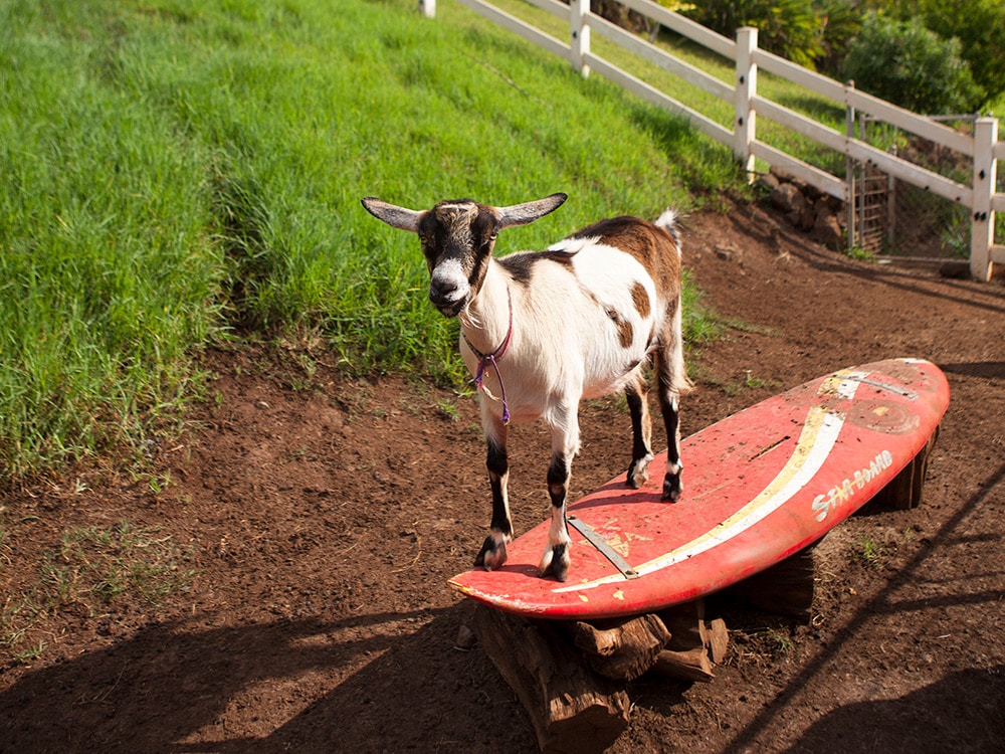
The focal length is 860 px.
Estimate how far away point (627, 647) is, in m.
3.244
